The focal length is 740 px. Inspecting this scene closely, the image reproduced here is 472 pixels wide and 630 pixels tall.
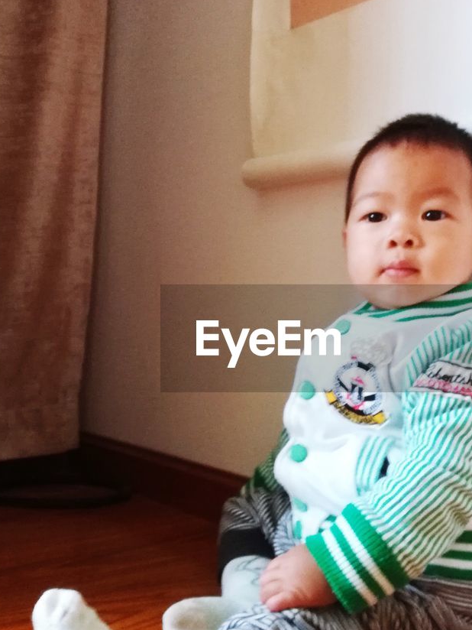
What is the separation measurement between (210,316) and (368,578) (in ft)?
2.06

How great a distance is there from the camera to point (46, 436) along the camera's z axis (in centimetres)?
132

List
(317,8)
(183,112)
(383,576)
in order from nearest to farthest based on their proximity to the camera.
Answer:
(383,576) → (317,8) → (183,112)

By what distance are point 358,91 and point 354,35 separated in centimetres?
7

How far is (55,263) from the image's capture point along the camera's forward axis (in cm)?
132

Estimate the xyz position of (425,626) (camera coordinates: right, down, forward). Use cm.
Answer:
(17, 29, 67)

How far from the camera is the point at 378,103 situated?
906 millimetres

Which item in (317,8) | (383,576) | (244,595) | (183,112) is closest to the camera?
(383,576)

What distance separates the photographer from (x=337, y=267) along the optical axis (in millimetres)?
966

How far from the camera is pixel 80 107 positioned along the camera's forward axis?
1.32 m

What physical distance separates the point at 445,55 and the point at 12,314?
0.81m

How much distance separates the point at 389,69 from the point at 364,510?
537mm

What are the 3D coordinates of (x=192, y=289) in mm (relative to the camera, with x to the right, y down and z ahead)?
(-69, -41, 1204)

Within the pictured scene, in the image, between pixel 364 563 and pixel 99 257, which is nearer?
pixel 364 563

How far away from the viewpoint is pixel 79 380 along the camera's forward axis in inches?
53.7

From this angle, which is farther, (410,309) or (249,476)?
(249,476)

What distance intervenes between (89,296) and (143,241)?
0.51ft

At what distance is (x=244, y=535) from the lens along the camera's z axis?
894 millimetres

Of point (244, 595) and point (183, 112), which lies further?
point (183, 112)

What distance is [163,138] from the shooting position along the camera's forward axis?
4.15 feet

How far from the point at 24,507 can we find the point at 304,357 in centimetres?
59

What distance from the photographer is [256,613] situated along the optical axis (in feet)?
2.05

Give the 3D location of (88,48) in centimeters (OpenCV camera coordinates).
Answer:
(-25, -46, 131)
